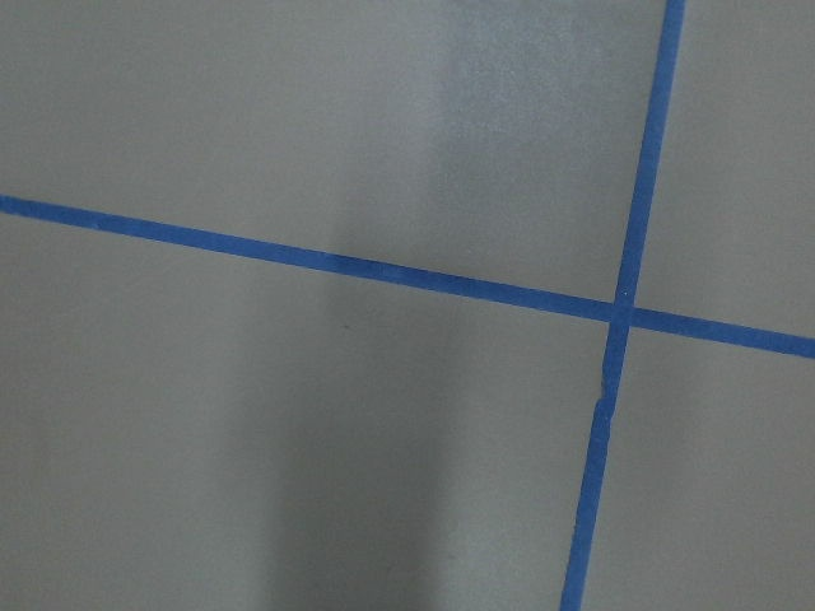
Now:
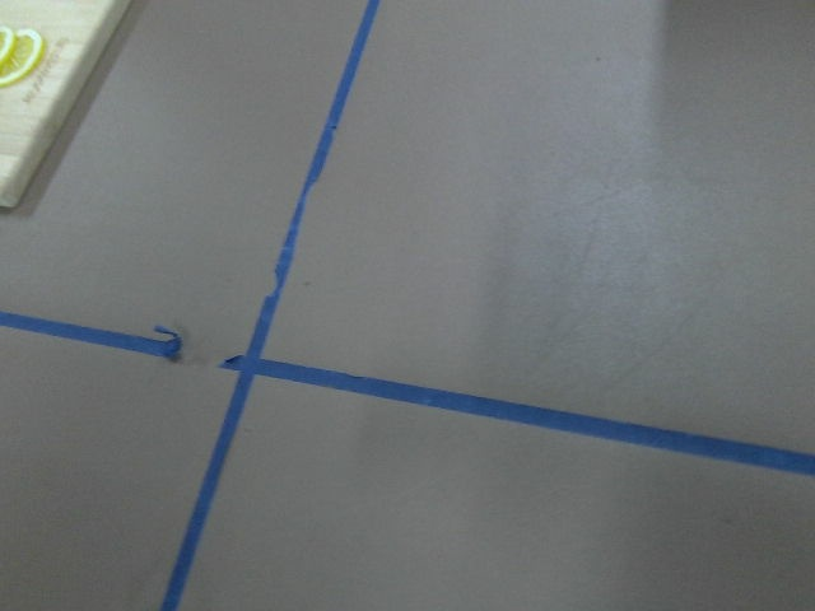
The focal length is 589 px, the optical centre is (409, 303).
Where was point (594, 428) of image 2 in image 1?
[251, 248]
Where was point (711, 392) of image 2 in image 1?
[357, 214]
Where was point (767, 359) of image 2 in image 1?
[410, 182]
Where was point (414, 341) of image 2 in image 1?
[86, 163]
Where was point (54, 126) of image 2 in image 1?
out of view
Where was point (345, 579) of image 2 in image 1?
[28, 389]
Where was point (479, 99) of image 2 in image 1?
out of view
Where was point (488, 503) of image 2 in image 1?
[154, 318]
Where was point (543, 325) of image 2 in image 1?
[212, 146]
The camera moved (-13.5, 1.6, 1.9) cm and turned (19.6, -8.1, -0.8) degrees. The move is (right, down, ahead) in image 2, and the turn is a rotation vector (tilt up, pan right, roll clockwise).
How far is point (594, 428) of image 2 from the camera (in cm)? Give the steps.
In image 1: (251, 248)
Lens distortion: small
With the camera's turn undone = (251, 248) rotated by (-19.6, 8.1, 0.8) degrees = (335, 450)
Parallax in x = 335 - 594 = -259 px
Pixels from centre = 335 - 409 = -74 px
Depth = (focal length × move right - pixels from centre × move ahead) / parallax = (589 × (-13.5) - (-74) × 1.9) / (-259) = (-7951.5 - (-140.6)) / (-259) = -7810.9 / (-259) = 30.2 cm
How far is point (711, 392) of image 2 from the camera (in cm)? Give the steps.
In image 1: (357, 214)
Lens distortion: small
With the camera's turn undone = (357, 214) rotated by (-19.6, 8.1, 0.8) degrees = (441, 418)
Parallax in x = 441 - 711 = -270 px
Pixels from centre = 441 - 409 = 32 px
Depth = (focal length × move right - pixels from centre × move ahead) / parallax = (589 × (-13.5) - 32 × 1.9) / (-270) = (-7951.5 - 60.8) / (-270) = -8012.3 / (-270) = 29.7 cm
